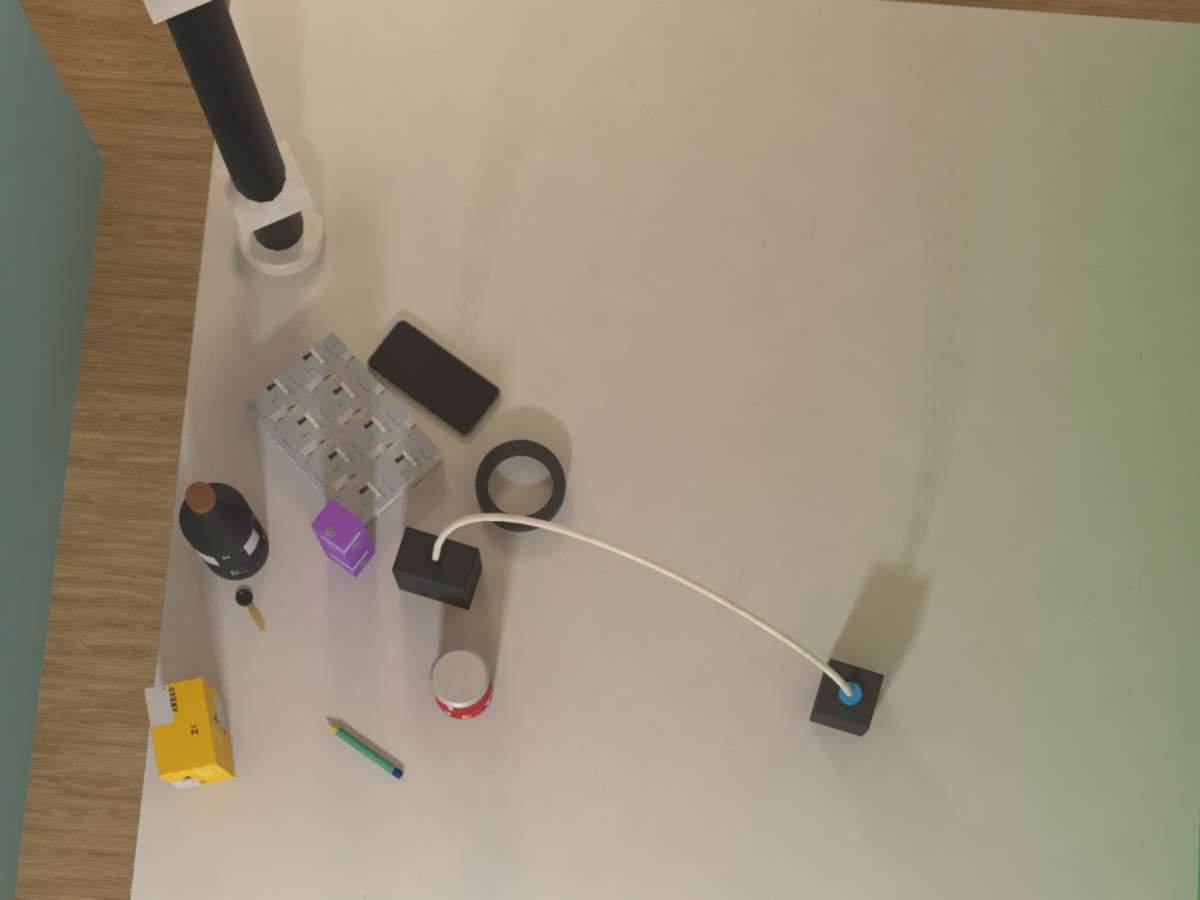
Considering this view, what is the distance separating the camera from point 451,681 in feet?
9.239

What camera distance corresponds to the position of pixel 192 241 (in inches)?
155.72

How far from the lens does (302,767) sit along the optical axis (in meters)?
2.916

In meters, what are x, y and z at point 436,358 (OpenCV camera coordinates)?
(-0.191, -0.107, 3.012)

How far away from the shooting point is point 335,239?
305.1 centimetres

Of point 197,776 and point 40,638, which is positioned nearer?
point 197,776

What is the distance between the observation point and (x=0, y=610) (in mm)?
3521

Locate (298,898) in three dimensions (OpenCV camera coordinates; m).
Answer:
(-0.336, 0.500, 2.884)

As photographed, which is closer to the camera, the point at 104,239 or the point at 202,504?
the point at 202,504

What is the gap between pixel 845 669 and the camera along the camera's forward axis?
9.412 ft

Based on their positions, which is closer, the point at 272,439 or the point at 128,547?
the point at 272,439

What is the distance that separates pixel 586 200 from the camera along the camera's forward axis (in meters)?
3.064

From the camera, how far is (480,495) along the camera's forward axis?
9.715 ft

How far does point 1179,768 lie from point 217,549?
3.631ft

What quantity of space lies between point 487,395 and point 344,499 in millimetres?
208

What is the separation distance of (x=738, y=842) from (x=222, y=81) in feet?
3.353

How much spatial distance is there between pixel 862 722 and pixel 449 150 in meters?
0.837

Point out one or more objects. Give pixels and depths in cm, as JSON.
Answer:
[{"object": "can", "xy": [461, 683], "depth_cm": 281.6}, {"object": "book", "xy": [345, 431], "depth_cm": 296.6}]
